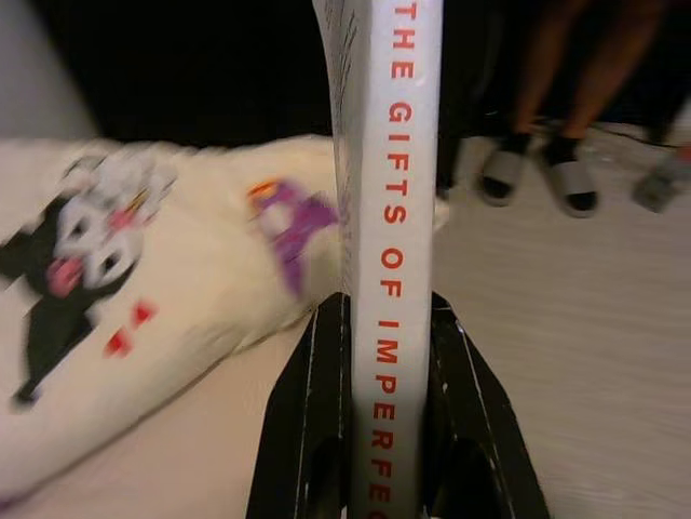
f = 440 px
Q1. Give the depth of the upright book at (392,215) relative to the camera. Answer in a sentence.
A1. In this image, the depth of the upright book at (392,215) is roughly 6.9 centimetres.

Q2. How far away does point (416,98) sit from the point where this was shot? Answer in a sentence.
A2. Relative to the camera, point (416,98) sits at a depth of 7.1 centimetres.

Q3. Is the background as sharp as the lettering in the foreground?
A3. No, the background is noticeably blurrier than the lettering up close.

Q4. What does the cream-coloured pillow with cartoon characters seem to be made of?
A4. Soft, plush fabric

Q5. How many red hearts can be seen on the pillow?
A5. Two red hearts

